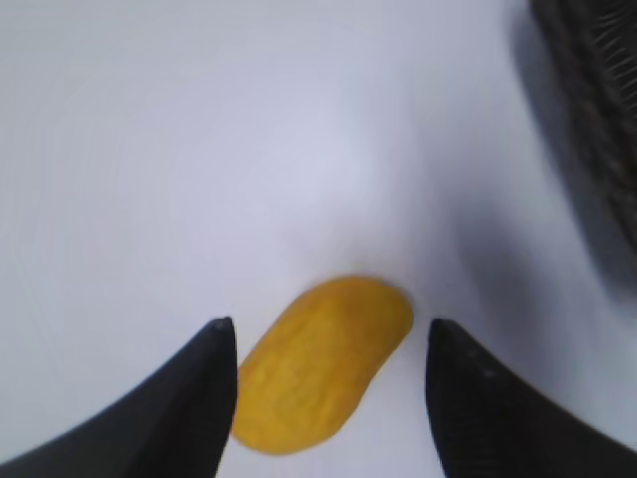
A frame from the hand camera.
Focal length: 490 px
the stubby yellow-orange oval fruit at (x=321, y=361) depth from viewpoint ... 0.233 meters
line length the surface at (x=462, y=251) to the stubby yellow-orange oval fruit at (x=321, y=361) ... 0.100 meters
the surface at (x=229, y=164) camera depth ... 0.279 meters
camera range to the surface at (x=374, y=218) ... 0.274 meters
